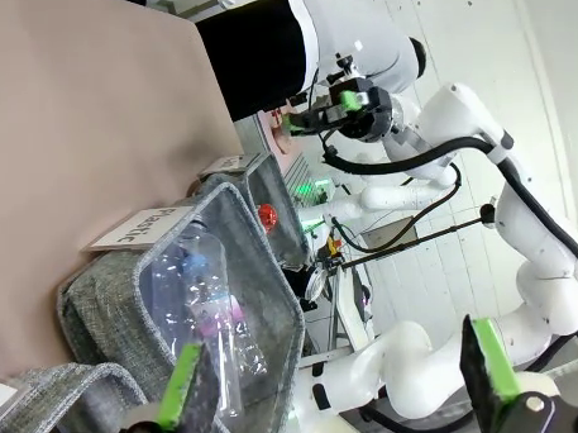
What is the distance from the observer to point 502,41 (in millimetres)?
2912

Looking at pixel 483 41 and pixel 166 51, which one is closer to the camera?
pixel 166 51

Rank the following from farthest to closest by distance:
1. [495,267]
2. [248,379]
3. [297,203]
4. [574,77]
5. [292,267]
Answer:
1. [495,267]
2. [574,77]
3. [297,203]
4. [292,267]
5. [248,379]

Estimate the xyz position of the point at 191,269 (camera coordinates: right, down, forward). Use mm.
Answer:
(-123, 66, 565)

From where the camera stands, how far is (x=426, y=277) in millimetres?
3543

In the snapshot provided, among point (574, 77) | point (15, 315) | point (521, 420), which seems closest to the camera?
point (521, 420)

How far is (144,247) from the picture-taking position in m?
0.369

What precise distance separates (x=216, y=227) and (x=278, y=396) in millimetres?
224

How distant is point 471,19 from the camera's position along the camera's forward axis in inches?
114.63

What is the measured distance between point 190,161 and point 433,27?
285.7 centimetres

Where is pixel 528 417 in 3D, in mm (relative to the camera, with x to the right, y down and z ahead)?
(51, 43, 82)

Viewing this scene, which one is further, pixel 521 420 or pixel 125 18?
pixel 125 18

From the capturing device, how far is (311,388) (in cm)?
87.5

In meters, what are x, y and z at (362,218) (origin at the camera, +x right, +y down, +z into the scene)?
(0.335, 0.009, 2.080)

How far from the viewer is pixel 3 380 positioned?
24.7cm

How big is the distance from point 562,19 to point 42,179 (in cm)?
313.4

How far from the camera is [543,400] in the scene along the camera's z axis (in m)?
0.086

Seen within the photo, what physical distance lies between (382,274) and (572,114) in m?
1.908

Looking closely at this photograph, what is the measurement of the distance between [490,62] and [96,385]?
3371 millimetres

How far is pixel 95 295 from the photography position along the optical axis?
31.5 cm

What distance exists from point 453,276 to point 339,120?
3.183 meters

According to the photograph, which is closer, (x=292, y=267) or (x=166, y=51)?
(x=166, y=51)

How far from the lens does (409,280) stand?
140.57 inches
